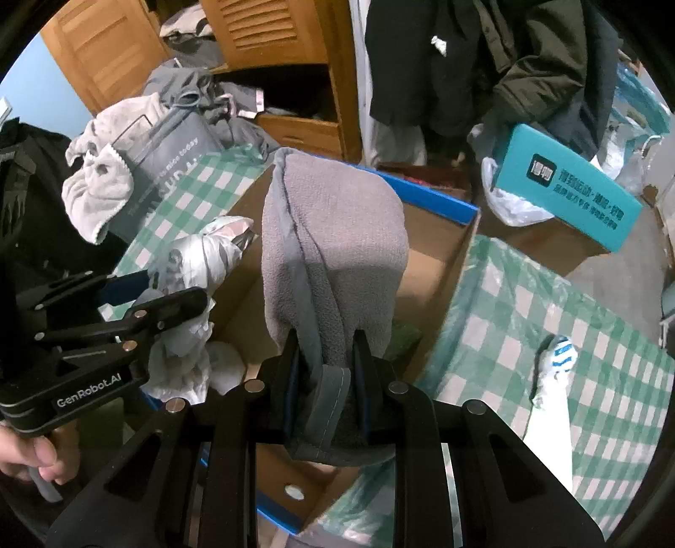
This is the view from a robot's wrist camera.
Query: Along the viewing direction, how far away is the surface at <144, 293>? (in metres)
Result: 0.137
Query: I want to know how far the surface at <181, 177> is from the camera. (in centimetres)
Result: 47.6
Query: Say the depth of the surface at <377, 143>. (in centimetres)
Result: 64.4
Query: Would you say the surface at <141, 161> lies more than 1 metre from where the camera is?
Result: nope
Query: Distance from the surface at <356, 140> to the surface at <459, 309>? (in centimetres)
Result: 67.9
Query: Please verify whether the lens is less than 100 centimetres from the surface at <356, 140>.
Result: yep
